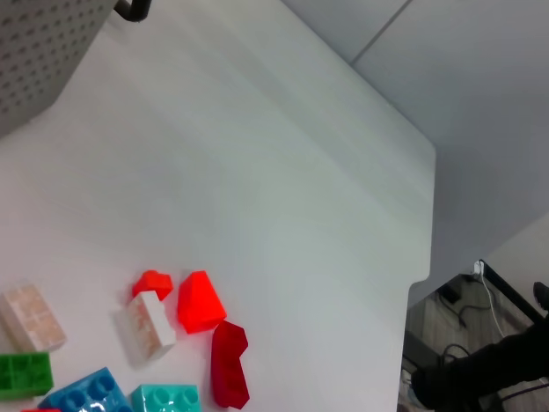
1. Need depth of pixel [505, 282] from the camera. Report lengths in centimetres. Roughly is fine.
260
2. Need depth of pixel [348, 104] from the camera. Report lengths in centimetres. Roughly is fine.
74
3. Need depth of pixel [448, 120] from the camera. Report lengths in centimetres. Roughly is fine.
87
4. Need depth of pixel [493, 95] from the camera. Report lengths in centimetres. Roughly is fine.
83
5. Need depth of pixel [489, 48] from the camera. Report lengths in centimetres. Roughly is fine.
81
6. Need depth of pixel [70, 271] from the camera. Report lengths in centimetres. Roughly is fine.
27
